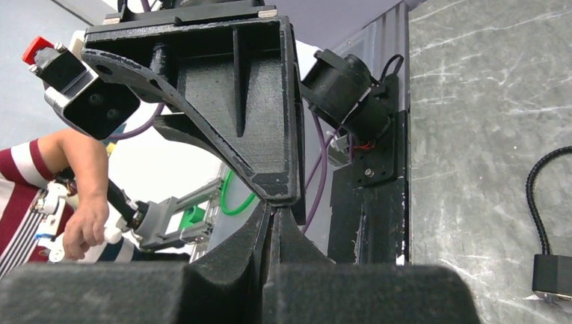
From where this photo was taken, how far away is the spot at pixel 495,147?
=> Roughly 35.1 centimeters from the viewpoint.
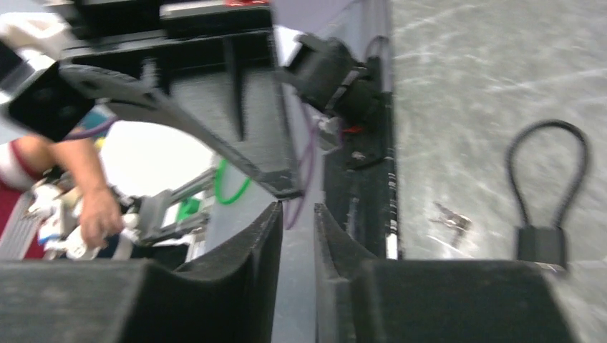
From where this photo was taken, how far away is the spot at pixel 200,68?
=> Roughly 15.2 centimeters from the viewpoint.
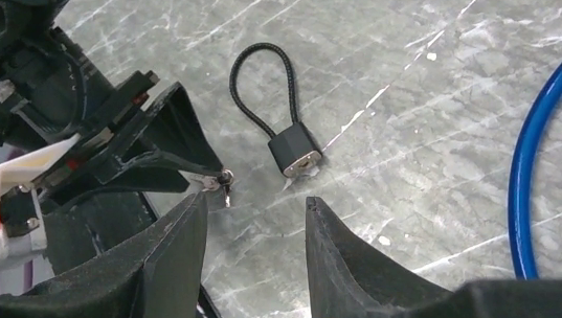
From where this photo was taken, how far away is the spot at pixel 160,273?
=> Roughly 8.8 centimeters from the viewpoint.
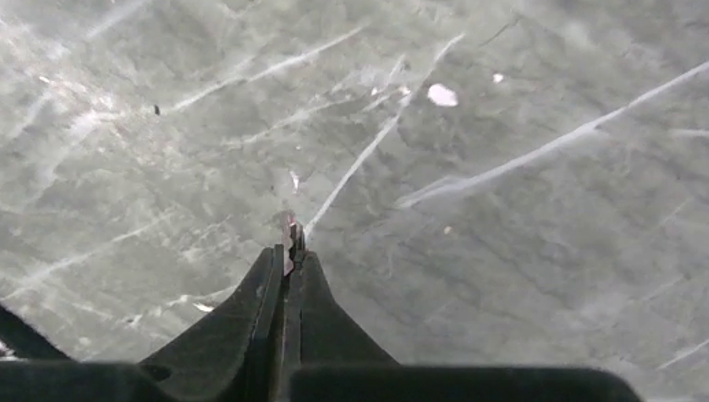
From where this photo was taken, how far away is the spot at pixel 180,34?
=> Roughly 15.7 centimeters from the viewpoint.
